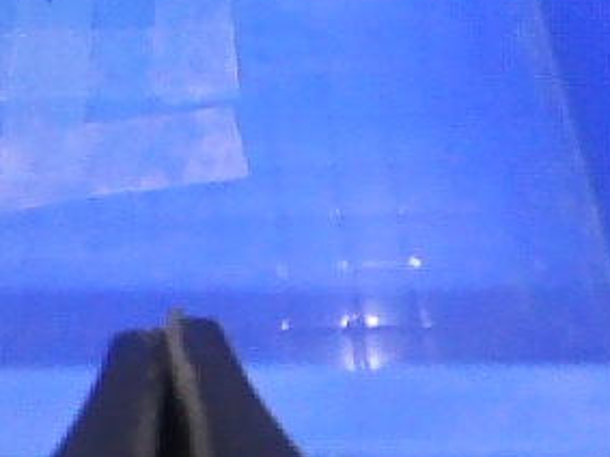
Tell me the distance between the point at <1, 52> and the point at <330, 404>.
[a] 1.082 m [b] 0.415 m [c] 0.257 m [d] 0.670 m
Answer: [c] 0.257 m
I want to know how far the point at <199, 80> is from the camera.
[a] 0.628 m [b] 0.396 m
Answer: [b] 0.396 m
Work out how far the point at <309, 277> is from the camera's viewpoint.
[a] 0.371 m [b] 0.087 m [c] 0.141 m [d] 0.229 m
Answer: [a] 0.371 m
Report the depth value at the point at <3, 102>.
[a] 0.807 m [b] 0.382 m
Answer: [b] 0.382 m
Between the point at <330, 404> and the point at <1, 52>, what's closest to the camera?
[a] the point at <1, 52> [b] the point at <330, 404>
Answer: [b] the point at <330, 404>
Next, the distance between the point at <253, 44> and the point at <309, 277>.
[a] 0.207 m [b] 0.448 m [c] 0.096 m [d] 0.968 m
Answer: [c] 0.096 m
Is the point at <574, 214> less than 0.3 m away from where the picture was taken?
[a] Yes [b] No
Answer: [b] No
Judge whether the point at <253, 44> lies more than 0.19 m away from the camera.
[a] No [b] Yes
Answer: [b] Yes
